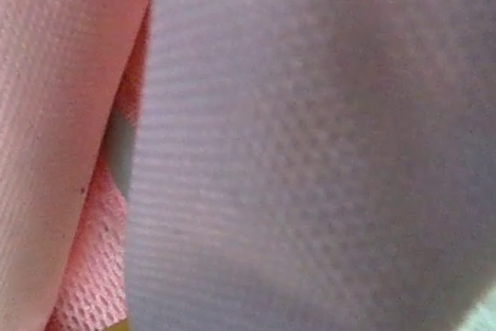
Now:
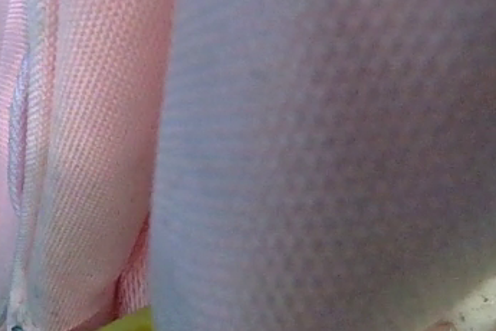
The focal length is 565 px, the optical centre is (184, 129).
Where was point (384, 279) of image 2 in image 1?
moved
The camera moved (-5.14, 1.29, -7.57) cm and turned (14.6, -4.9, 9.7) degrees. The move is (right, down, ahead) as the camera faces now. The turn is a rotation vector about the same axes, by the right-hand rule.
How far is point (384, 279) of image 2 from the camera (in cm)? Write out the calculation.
Same point in image 1: it moved, so can't triangulate
Depth by eye: about 5.2 cm
